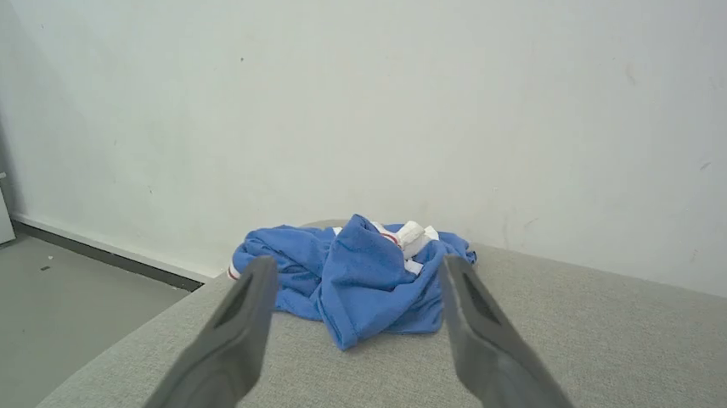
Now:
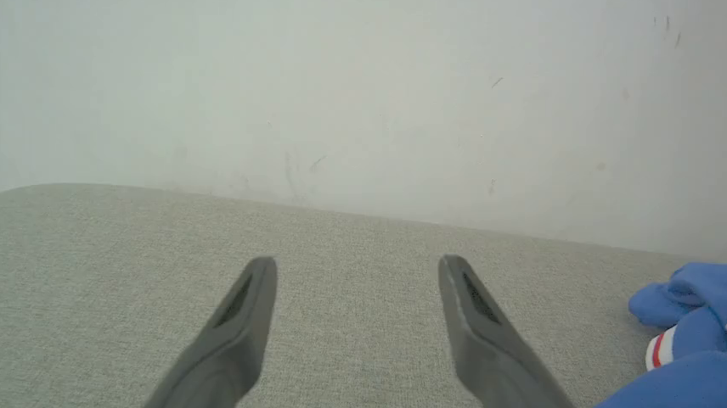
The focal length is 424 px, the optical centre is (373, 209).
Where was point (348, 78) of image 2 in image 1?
[567, 155]
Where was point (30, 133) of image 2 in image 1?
[322, 183]
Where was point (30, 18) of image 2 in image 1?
[342, 108]
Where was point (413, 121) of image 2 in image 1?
[621, 191]
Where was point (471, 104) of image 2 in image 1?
[678, 180]
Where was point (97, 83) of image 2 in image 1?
[375, 152]
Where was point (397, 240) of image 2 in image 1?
[615, 281]
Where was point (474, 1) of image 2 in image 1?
[684, 98]
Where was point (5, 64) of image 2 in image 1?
[318, 137]
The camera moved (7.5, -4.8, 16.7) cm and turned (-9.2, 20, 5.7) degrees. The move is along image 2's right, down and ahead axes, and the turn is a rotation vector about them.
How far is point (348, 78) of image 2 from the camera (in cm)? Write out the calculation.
Same point in image 1: (567, 155)
Lens distortion: small
Corrected for the turn = (567, 155) rotated by (9.2, -20, -5.7) degrees = (402, 80)
Disparity in x = 402 − 348 = 54 px
Pixels from centre = 402 − 373 = 29 px
Depth = (focal length × move right − pixels from centre × move ahead) / disparity = (424 × 7.5 − 29 × 16.7) / 54 = (3180 − 484.3) / 54 = 2695.7 / 54 = 49.9 cm
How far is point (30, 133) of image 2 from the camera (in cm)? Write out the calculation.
Same point in image 1: (322, 183)
Lens distortion: too large to triangulate
Depth by eye ≈ 54.9 cm
